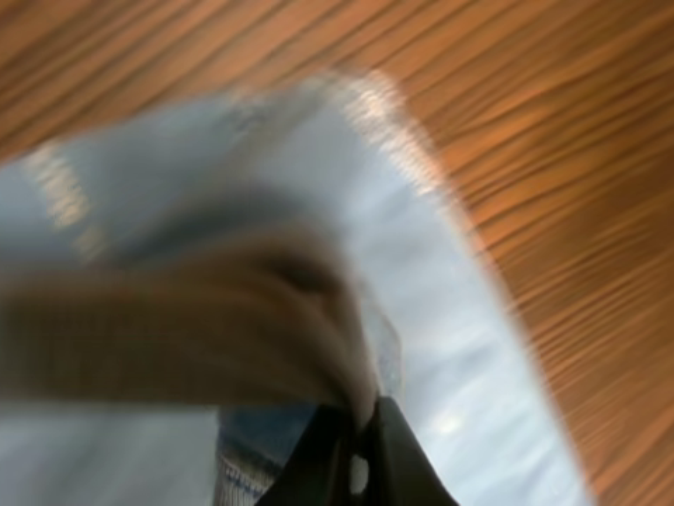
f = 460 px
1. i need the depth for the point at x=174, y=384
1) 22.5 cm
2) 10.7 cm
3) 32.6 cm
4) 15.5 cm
4) 15.5 cm
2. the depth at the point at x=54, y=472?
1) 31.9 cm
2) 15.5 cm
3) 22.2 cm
2) 15.5 cm
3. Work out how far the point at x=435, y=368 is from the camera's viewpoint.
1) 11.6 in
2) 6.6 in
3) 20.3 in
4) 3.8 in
2) 6.6 in
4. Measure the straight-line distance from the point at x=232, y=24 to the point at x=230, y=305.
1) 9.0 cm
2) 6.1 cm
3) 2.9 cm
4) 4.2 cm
1) 9.0 cm
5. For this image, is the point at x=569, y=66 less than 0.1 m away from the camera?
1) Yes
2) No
2) No
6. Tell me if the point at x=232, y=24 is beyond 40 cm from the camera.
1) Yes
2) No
2) No
